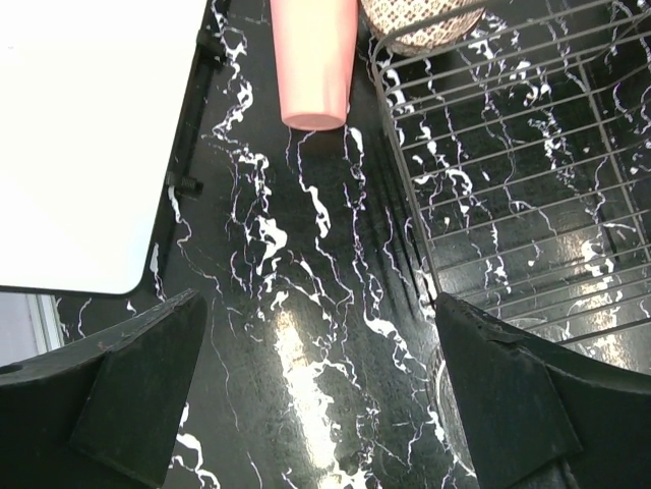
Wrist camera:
<question>Should someone behind the camera, looking the same way, grab the white board seen at (x=96, y=71) with their left or right hand to avoid reaching across their body?</question>
<answer>left</answer>
<question>To push the white board seen at (x=96, y=71) aside, should the gripper travel along the right or left part of the frame?</question>
<answer>left</answer>
